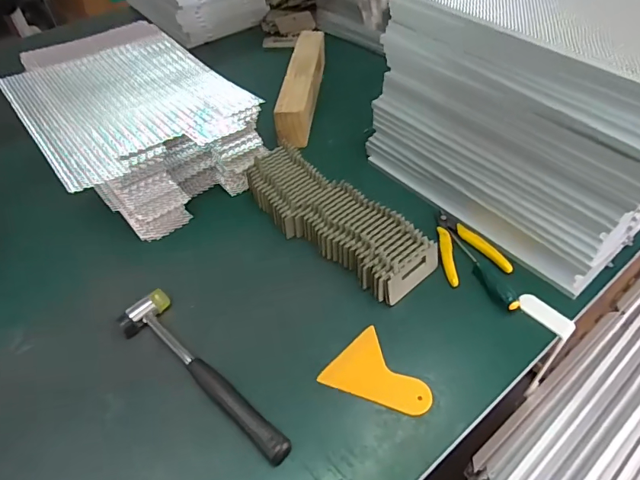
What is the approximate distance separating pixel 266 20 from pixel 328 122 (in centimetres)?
39.8

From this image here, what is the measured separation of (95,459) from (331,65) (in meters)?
0.75

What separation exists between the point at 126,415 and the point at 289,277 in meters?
0.25

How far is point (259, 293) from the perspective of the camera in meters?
0.58

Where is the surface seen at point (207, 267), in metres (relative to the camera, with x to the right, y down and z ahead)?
(-0.142, 0.035, 0.564)

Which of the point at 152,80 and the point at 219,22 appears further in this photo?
the point at 219,22

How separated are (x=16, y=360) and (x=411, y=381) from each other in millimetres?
426

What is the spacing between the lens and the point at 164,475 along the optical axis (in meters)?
0.41

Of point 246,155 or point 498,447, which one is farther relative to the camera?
point 246,155

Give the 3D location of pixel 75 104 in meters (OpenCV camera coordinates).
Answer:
(-0.321, -0.177, 0.583)

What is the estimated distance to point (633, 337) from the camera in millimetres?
641

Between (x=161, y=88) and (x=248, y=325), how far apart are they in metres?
0.34

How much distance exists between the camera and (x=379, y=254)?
19.89 inches

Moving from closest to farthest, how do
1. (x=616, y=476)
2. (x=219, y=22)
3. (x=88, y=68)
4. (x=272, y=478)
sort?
(x=272, y=478), (x=616, y=476), (x=88, y=68), (x=219, y=22)

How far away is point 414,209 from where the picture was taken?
62.0 centimetres

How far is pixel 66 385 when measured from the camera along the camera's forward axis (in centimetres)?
46.6

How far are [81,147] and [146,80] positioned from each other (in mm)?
179

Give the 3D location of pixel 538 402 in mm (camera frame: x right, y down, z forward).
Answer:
(283, 211, 577)

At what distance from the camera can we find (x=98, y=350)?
489 millimetres

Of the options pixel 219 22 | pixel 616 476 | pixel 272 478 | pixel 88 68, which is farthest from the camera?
pixel 219 22

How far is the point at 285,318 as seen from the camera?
58.0 centimetres

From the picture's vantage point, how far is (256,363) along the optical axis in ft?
1.82
